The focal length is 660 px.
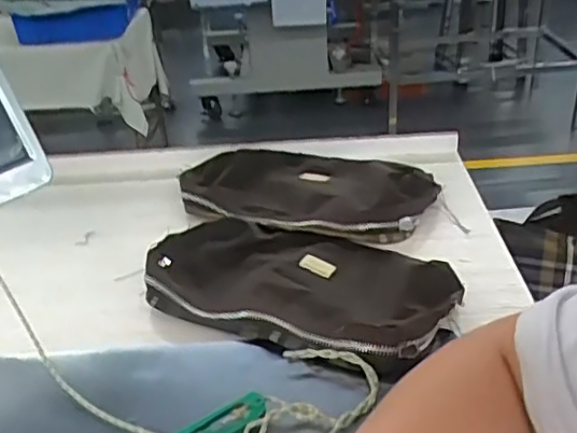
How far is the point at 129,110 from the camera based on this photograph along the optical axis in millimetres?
2264

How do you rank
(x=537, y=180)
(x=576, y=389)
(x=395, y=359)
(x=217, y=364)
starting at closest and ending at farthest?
(x=576, y=389), (x=395, y=359), (x=217, y=364), (x=537, y=180)

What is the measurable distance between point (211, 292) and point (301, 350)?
4.52 inches

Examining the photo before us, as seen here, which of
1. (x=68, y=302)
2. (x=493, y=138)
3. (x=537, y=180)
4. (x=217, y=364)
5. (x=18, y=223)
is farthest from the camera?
(x=493, y=138)

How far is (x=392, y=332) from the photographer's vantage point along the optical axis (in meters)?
0.436

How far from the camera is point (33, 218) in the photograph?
678mm

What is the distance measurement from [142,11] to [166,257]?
1981 mm

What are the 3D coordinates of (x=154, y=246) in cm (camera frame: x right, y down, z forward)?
(-11.4, 2.5, 56.9)

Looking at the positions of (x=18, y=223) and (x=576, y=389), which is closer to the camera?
(x=576, y=389)

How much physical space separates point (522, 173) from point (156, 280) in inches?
71.46

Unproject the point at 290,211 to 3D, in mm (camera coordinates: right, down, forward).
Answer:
(2, -5, 632)

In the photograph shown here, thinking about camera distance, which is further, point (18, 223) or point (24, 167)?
point (18, 223)

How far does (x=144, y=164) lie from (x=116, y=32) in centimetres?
154.2

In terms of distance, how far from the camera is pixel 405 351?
1.393ft

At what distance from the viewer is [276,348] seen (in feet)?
1.511

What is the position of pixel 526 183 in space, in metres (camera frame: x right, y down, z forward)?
(0.783, -0.108, 2.128)

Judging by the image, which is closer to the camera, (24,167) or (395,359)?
(395,359)

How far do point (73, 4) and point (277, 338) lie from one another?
1890mm

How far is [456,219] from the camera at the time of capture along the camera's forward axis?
0.619 metres

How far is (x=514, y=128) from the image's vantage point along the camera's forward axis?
2.656 m

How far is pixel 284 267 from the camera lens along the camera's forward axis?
552mm

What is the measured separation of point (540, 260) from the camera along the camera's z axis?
715 millimetres

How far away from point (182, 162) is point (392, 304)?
13.66 inches
